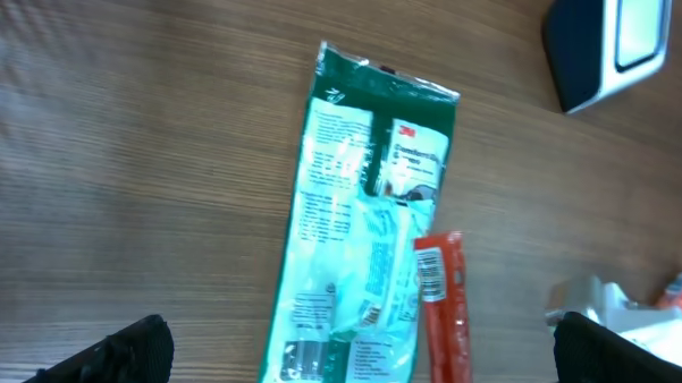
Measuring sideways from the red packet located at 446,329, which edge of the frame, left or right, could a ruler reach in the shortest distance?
right
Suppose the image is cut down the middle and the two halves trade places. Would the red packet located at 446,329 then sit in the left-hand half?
yes
